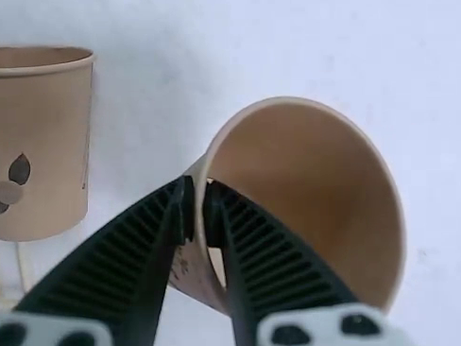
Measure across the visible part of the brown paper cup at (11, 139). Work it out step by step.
Real size ≈ 10.4 cm
Opposite edges: (8, 47), (15, 240)
Size in pixels = √((15 − 8)² + (240 − 47)²) = 193 px
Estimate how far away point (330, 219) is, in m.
0.195
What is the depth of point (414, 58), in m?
0.240
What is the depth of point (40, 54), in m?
0.236
